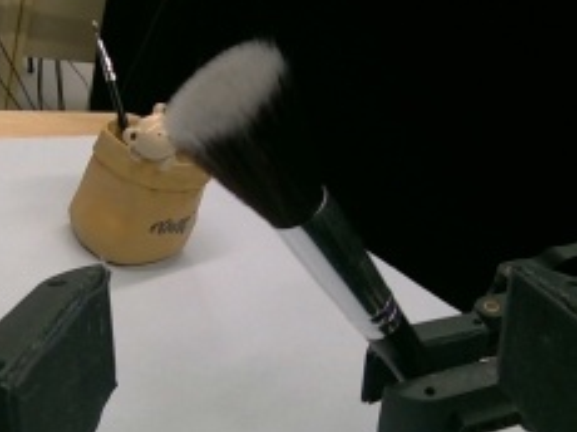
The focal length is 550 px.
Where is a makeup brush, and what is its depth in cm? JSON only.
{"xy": [234, 116], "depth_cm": 9.1}
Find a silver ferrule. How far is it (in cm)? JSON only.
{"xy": [322, 242], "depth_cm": 11.5}
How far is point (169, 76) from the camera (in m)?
1.33
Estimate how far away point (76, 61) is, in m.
1.62
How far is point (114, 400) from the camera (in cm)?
26.5
